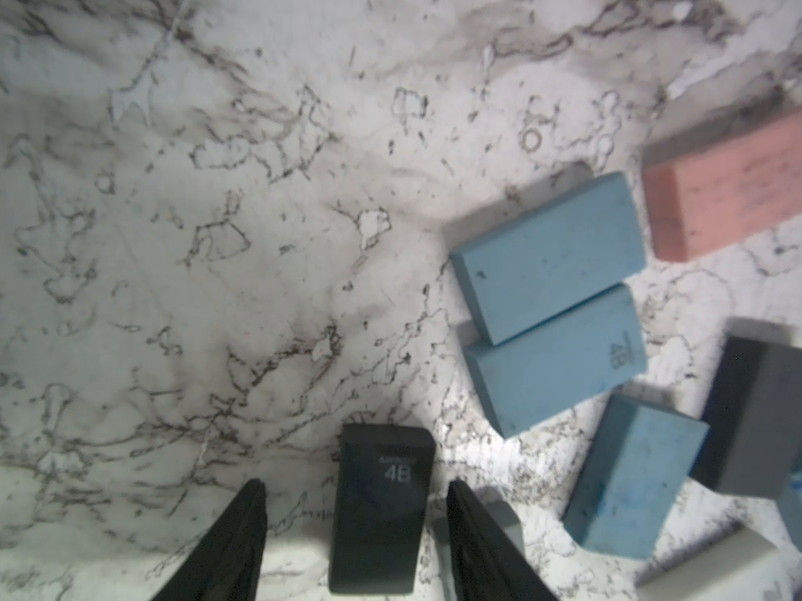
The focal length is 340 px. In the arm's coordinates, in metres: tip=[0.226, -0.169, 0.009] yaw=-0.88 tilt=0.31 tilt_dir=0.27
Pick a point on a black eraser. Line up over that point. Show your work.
Black eraser: pixel (381, 521)
Going straight down, the gripper lands at: (351, 496)
Error right in the image ~ 0.006 m
Error up in the image ~ 0.000 m
Image right, in the arm's axes = (cos(yaw), sin(yaw)) = (cos(-0.88), sin(-0.88)) = (0.637, -0.771)
Image up, in the arm's axes = (-sin(yaw), cos(yaw)) = (0.771, 0.637)
Move = error right * image right + error up * image up = 0.006 * (0.637, -0.771) + 0.000 * (0.771, 0.637) = (0.004, -0.005) m
Target = tip + move = (0.226, -0.169) + (0.004, -0.005) = (0.230, -0.174) m
Distance to move = sqrt(0.004**2 + (-0.005)**2) = 0.006 m
Lined up before the move (within 0.02 m)? 0.006 < 0.02, so yes
